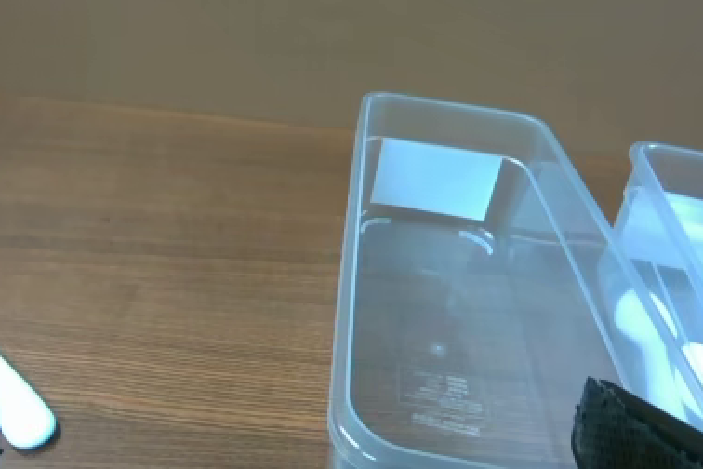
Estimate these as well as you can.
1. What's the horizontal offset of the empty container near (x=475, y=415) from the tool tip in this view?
Around 3.8 in right.
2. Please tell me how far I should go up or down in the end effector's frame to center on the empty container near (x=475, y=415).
It's 6.7 in down.
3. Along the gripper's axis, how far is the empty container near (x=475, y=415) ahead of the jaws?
That'd be 6.4 in.
